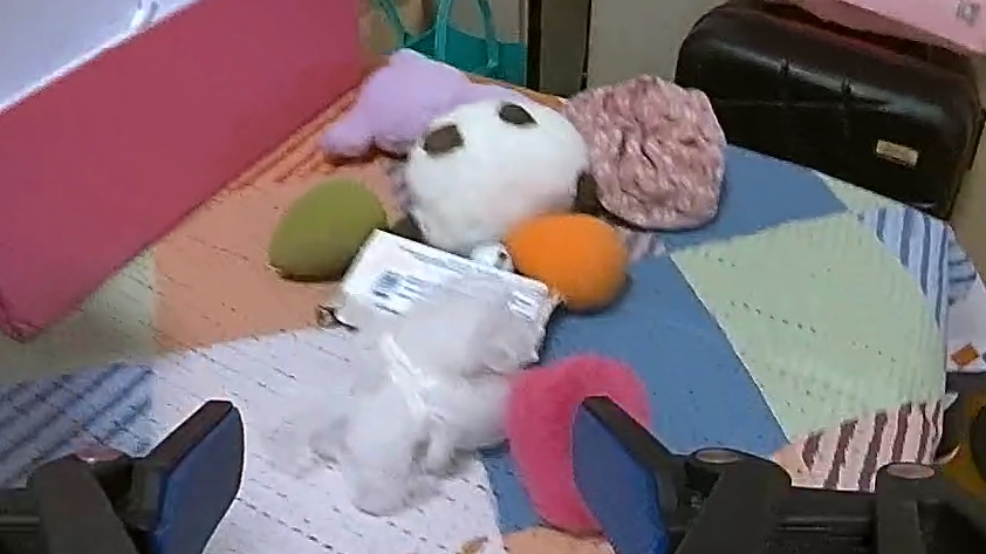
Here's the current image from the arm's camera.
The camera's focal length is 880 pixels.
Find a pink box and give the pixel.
(136,124)
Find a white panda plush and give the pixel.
(487,170)
